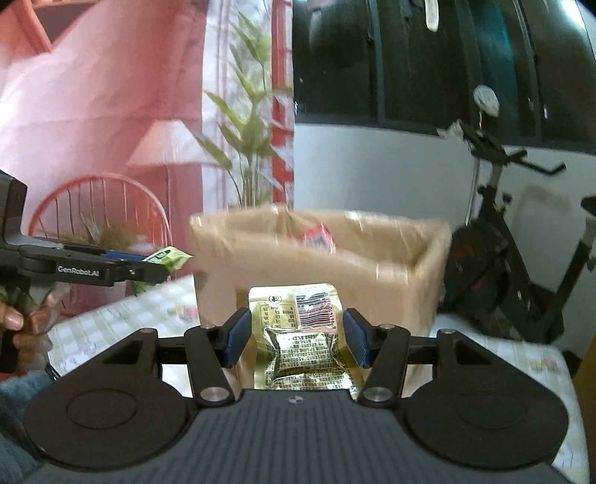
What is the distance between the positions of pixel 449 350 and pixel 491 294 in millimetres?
1354

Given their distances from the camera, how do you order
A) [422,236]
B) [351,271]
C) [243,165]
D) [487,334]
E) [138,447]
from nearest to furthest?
[138,447] → [351,271] → [422,236] → [243,165] → [487,334]

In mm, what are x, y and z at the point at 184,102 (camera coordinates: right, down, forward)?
(-302, -387, 636)

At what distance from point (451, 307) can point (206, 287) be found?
146.6 cm

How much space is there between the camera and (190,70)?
0.618m

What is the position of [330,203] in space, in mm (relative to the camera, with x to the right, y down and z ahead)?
(170, -207, 1340)

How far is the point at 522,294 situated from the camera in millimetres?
735

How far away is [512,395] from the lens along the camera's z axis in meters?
0.043

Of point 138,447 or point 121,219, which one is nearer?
point 138,447

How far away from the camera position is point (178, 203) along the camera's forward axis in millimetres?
701

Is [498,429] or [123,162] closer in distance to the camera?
[498,429]

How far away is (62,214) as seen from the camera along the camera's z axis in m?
0.461

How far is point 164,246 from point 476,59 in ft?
7.006

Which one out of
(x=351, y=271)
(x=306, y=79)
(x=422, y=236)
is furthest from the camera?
(x=306, y=79)

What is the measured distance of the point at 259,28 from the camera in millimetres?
737

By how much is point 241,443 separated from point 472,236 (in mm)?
1454

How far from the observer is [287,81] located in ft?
2.903

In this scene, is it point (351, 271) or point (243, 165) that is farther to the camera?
point (243, 165)

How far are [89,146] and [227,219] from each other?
1.400ft

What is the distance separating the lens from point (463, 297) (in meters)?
1.262

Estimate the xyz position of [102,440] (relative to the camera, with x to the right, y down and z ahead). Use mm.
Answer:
(-37, 37, 33)

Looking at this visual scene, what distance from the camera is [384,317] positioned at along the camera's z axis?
196 millimetres

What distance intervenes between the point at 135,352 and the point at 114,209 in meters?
0.637
